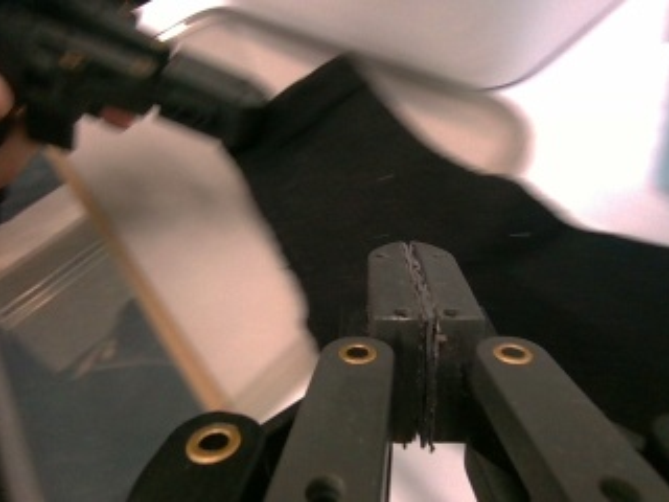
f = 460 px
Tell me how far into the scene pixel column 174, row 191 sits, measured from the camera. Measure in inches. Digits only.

9.4

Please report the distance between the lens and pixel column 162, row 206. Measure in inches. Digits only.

9.2

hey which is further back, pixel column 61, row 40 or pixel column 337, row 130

pixel column 337, row 130

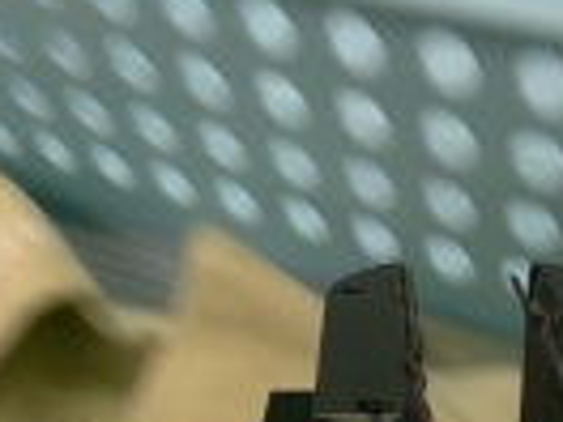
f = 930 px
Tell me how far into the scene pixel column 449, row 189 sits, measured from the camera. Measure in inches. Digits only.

6.1

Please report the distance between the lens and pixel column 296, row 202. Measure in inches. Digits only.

7.0

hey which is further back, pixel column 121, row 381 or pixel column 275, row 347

pixel column 121, row 381

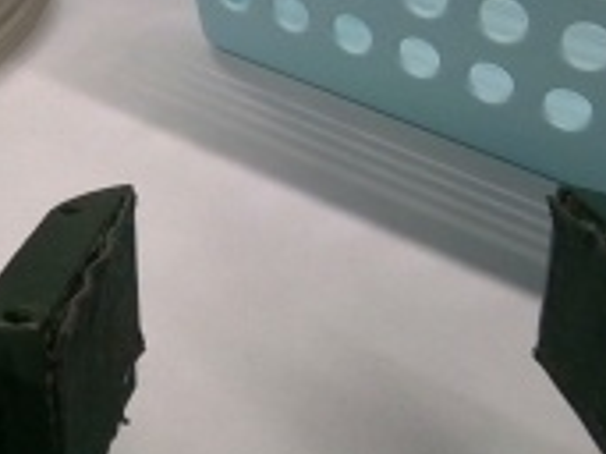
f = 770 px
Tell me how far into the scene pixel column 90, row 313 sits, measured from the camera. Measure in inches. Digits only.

2.9

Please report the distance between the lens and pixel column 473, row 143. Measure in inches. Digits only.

6.4

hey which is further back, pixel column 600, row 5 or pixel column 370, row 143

pixel column 370, row 143

